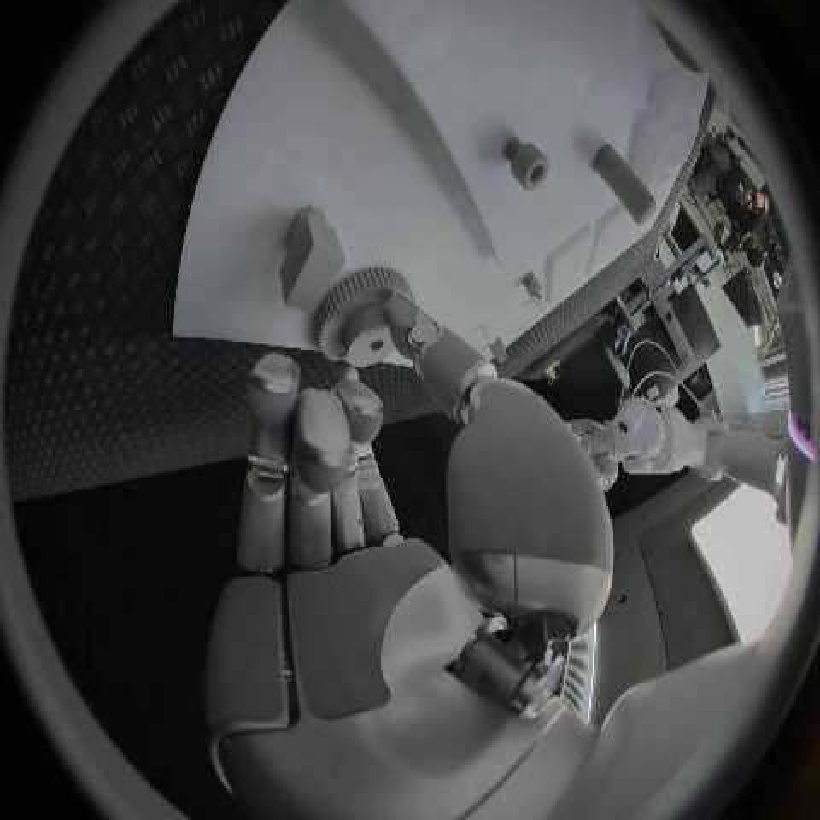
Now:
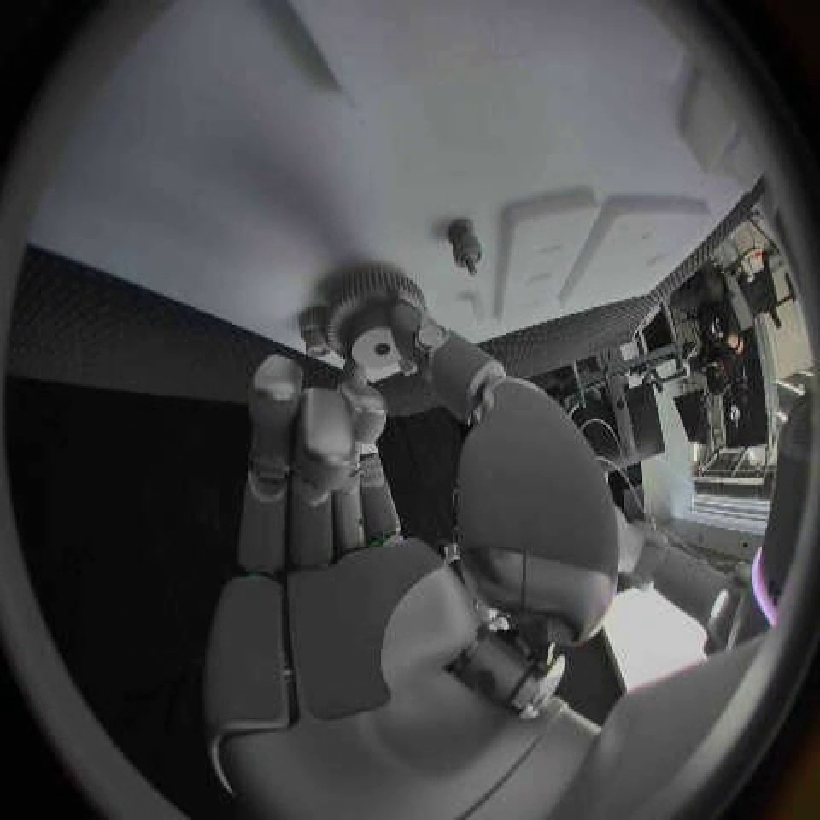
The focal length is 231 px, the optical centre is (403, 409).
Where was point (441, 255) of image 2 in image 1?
[516, 292]
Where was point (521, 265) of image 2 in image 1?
[557, 276]
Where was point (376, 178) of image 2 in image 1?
[493, 278]
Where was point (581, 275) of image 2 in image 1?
[593, 258]
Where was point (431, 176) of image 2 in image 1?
[514, 267]
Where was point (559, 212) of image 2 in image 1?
[572, 248]
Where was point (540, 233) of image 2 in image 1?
[564, 260]
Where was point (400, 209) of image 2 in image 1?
[501, 284]
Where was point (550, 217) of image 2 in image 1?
[568, 252]
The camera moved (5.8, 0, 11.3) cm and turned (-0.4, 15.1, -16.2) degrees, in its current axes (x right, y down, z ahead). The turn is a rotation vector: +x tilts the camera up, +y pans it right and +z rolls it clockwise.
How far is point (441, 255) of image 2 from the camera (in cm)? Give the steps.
Same point in image 1: (516, 292)
Lens distortion: too large to triangulate
Estimated depth ≈ 11.6 cm
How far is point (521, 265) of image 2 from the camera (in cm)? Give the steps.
Same point in image 1: (557, 276)
Lens distortion: too large to triangulate
Estimated depth ≈ 12.3 cm
